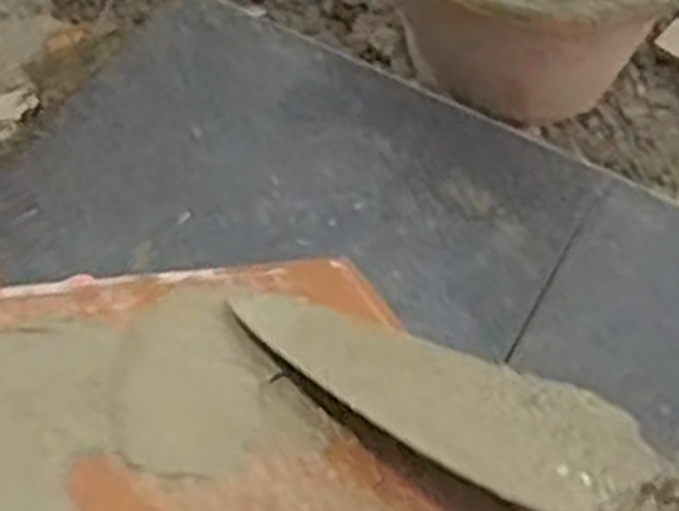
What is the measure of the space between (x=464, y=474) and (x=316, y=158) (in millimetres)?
523

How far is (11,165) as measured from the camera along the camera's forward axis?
80.8cm

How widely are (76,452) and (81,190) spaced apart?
49.2 cm

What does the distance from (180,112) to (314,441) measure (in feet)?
1.74

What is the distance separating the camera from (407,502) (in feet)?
1.15

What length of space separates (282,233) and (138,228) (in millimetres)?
105

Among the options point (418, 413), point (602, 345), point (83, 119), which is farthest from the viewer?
point (83, 119)

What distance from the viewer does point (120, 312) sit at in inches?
15.15

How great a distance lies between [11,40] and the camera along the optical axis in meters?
0.97

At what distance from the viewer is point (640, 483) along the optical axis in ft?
1.09

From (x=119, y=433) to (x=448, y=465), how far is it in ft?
0.34

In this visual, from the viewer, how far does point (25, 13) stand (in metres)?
1.00

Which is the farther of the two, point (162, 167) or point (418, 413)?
point (162, 167)

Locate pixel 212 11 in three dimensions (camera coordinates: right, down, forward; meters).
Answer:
(-0.112, -0.214, 0.917)

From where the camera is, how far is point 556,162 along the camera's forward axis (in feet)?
2.76

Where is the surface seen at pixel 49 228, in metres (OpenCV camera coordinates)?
(-0.213, -0.020, 0.770)

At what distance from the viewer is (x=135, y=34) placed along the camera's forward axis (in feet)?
2.96

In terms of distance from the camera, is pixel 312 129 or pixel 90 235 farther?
pixel 312 129

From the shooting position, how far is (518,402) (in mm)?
371

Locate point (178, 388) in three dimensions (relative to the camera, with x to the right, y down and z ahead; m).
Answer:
(-0.055, 0.045, 0.364)

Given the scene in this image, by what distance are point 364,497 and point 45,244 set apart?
476 mm

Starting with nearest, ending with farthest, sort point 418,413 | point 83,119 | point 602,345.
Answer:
point 418,413 → point 602,345 → point 83,119

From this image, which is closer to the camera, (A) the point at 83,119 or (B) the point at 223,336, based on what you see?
(B) the point at 223,336
